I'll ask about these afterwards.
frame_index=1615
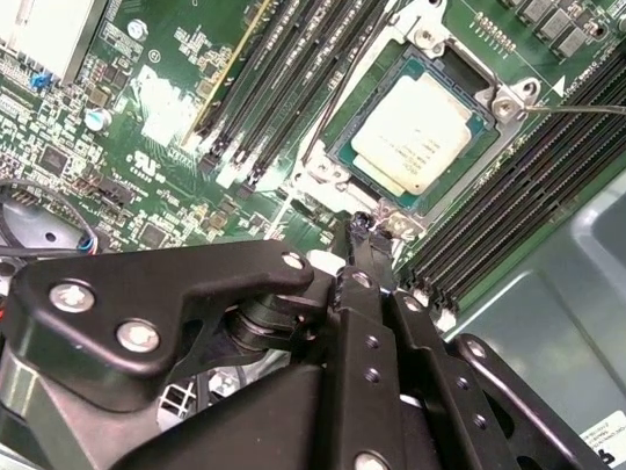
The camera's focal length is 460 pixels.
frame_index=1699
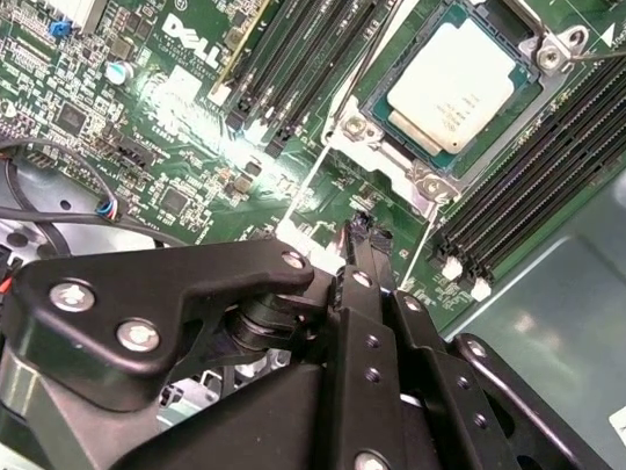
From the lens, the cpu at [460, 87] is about 7.5 inches away.
